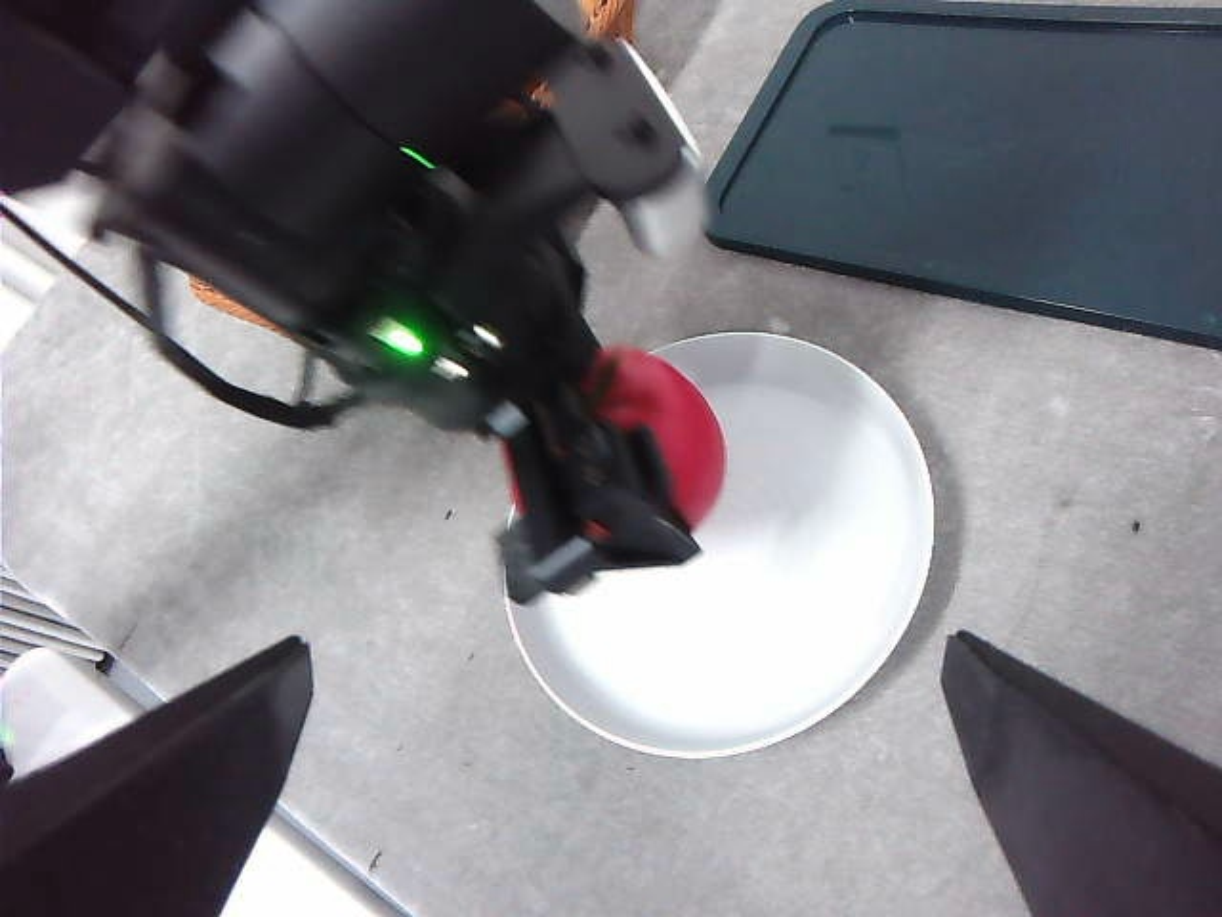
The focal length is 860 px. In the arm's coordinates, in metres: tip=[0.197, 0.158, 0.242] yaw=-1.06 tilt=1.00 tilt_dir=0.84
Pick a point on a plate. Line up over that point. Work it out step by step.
Plate: pixel (821, 575)
Going straight down, the gripper lands at: (911, 854)
Offset right in the image ≈ -0.015 m
Offset up in the image ≈ 0.099 m
Image right, in the arm's axes = (cos(yaw), sin(yaw)) = (cos(-1.06), sin(-1.06)) = (0.489, -0.872)
Image up, in the arm's axes = (-sin(yaw), cos(yaw)) = (0.872, 0.489)
Move = offset right × image right + offset up × image up = -0.015 × (0.489, -0.872) + 0.099 × (0.872, 0.489) = (0.079, 0.061) m
Target = tip + move = (0.197, 0.158) + (0.079, 0.061) = (0.276, 0.219) m
Distance to move = √(0.079² + 0.061²) = 0.100 m
Already lined up (within 0.02 m)? 0.100 ≥ 0.02, so no
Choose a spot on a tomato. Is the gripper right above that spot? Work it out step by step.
Tomato: pixel (669, 430)
Going straight down, the gripper lands at: (911, 854)
Offset right in the image ≈ -0.040 m
Offset up in the image ≈ 0.117 m
Image right, in the arm's axes = (cos(yaw), sin(yaw)) = (cos(-1.06), sin(-1.06)) = (0.489, -0.872)
Image up, in the arm's axes = (-sin(yaw), cos(yaw)) = (0.872, 0.489)
Move = offset right × image right + offset up × image up = -0.040 × (0.489, -0.872) + 0.117 × (0.872, 0.489) = (0.082, 0.092) m
Target = tip + move = (0.197, 0.158) + (0.082, 0.092) = (0.279, 0.250) m
Distance to move = √(0.082² + 0.092²) = 0.123 m
Lined up (within 0.02 m)? 0.123 ≥ 0.02, so no
